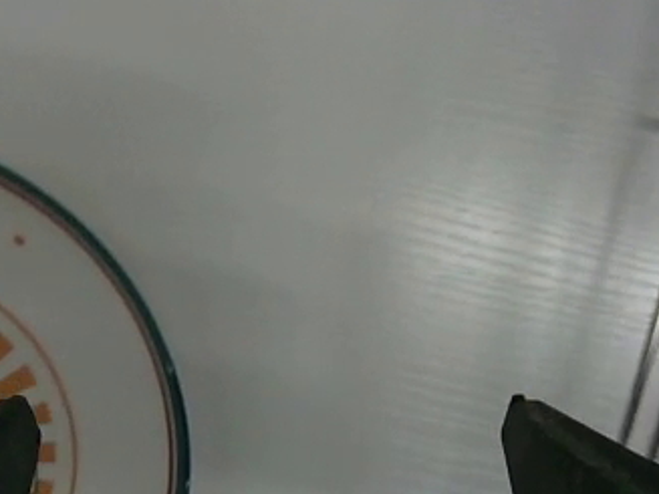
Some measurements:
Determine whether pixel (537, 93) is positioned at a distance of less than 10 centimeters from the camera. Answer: no
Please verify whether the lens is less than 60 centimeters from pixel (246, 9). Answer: yes
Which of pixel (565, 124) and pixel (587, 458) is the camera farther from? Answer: pixel (565, 124)
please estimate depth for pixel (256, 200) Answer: 25.2 centimeters
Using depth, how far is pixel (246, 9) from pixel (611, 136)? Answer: 12.0 centimeters
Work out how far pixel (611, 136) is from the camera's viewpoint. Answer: 25.3 centimeters
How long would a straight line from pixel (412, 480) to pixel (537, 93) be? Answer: 13.0 centimeters
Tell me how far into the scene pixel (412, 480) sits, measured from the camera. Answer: 25.8 centimeters
